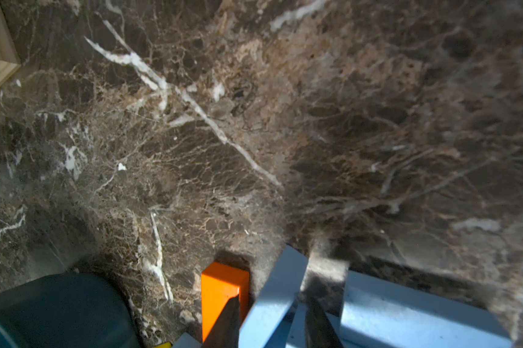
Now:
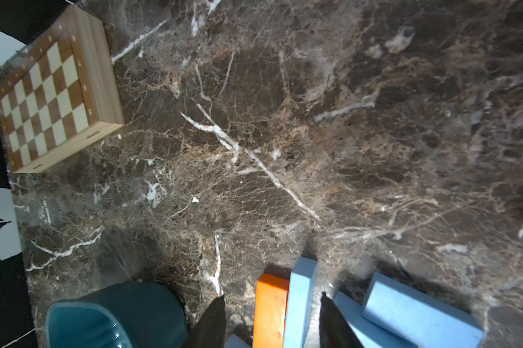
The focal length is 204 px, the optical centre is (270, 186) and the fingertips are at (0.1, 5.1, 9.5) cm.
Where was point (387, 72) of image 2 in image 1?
out of view
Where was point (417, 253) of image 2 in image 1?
[421, 233]
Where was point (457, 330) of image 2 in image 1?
[471, 342]
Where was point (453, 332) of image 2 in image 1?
[465, 343]
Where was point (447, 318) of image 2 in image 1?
[457, 327]
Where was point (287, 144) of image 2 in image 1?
[233, 73]
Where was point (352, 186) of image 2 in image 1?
[327, 135]
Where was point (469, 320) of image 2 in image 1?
[490, 327]
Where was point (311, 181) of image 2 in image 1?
[269, 130]
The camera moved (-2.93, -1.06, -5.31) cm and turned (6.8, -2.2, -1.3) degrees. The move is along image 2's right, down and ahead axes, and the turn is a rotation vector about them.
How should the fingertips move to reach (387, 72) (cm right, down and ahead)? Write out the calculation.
Same point in image 1: out of view, so can't triangulate
Estimated depth ≈ 13.9 cm
Right of the camera ≈ 7.9 cm
Down from the camera ≈ -7.3 cm
Offset = (right, down, depth) - fingertips = (7.9, -7.3, 13.9) - (0.1, 5.1, 9.5) = (7.8, -12.4, 4.4) cm
Is that point where the fingertips would close? no
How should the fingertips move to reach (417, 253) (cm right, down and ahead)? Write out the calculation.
Same point in image 1: (421, 233)
Lens distortion: small
With the camera's turn undone = (421, 233) rotated by (-6.8, 2.2, 1.3) degrees = (438, 265)
Parallax in x = 438 - 417 = 21 px
Pixels from centre = 438 - 270 = 168 px
Depth = (focal length · move right - pixels from centre · move ahead) / parallax = (204 · (-2.93) - 168 · (-5.31)) / 21 = (-597.72 - (-892.08)) / 21 = 294.36 / 21 = 14.0 cm
Right of the camera ≈ 10.1 cm
Down from the camera ≈ 4.3 cm
Offset = (right, down, depth) - fingertips = (10.1, 4.3, 14.0) - (0.1, 5.1, 9.5) = (10.0, -0.8, 4.5) cm
Is that point where the fingertips would close? no
